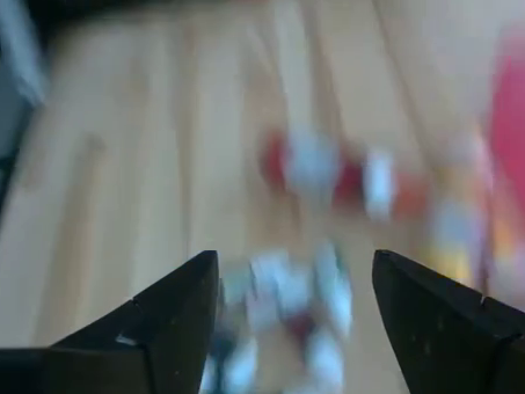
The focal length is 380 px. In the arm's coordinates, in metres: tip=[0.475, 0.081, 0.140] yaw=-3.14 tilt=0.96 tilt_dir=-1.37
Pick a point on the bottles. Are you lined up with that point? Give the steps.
Bottles: at (293, 303)
Where the gripper would land, going straight down: (349, 363)
Gap right in the picture: about -0.030 m
Gap up in the picture: about 0.035 m
Picture right, in the arm's axes = (cos(yaw), sin(yaw)) = (cos(-3.14), sin(-3.14)) = (-1.000, -0.002)
Picture up, in the arm's axes = (-sin(yaw), cos(yaw)) = (0.002, -1.000)
Move = gap right * picture right + gap up * picture up = -0.030 * (-1.000, -0.002) + 0.035 * (0.002, -1.000) = (0.030, -0.035) m
Goal = tip + move = (0.475, 0.081) + (0.030, -0.035) = (0.505, 0.046) m
Length of the move = sqrt(0.030^2 + (-0.035)^2) = 0.046 m
Lined up (within 0.02 m)? 0.046 >= 0.02, so no
